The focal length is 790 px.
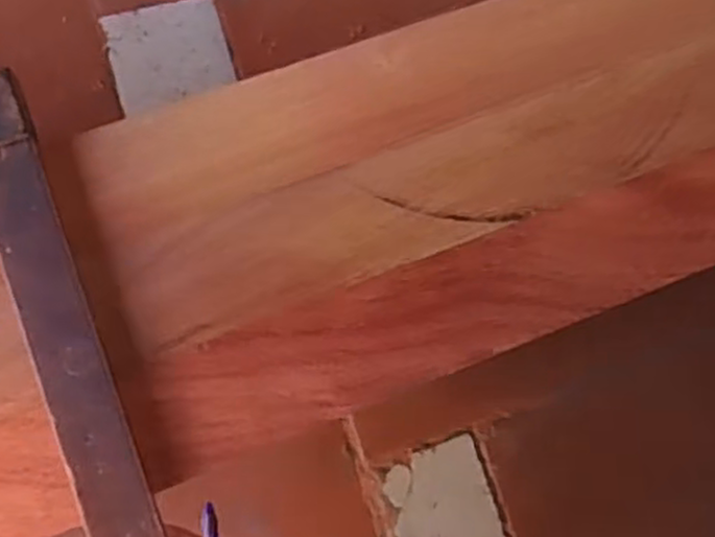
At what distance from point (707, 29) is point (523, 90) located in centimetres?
10.3

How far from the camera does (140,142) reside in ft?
1.176

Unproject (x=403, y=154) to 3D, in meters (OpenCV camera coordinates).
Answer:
(0.021, -0.056, 0.383)

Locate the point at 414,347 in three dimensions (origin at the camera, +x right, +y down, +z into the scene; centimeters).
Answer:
(2.5, 3.6, 37.9)

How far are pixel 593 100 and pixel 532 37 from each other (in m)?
0.044

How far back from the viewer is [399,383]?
37.7 centimetres

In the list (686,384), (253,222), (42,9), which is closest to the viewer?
(253,222)

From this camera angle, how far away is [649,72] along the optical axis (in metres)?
0.411

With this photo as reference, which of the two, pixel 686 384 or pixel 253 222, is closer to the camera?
pixel 253 222

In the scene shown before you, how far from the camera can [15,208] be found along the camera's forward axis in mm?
326

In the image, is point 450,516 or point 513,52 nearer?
point 513,52

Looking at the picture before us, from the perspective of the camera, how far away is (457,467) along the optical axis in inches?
19.32

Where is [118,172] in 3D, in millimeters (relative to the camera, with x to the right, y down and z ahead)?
(-111, -44, 354)

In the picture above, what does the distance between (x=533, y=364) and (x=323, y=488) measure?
0.487 feet

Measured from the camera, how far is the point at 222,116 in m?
0.367

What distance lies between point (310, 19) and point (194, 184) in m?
0.178

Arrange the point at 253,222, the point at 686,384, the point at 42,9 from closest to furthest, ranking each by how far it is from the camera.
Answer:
the point at 253,222 → the point at 42,9 → the point at 686,384

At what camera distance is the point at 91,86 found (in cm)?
45.3

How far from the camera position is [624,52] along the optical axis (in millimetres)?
410

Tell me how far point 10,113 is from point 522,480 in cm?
35.9

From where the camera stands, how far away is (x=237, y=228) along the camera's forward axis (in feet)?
1.192

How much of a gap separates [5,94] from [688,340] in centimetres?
43.4

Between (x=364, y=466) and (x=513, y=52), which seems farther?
(x=364, y=466)
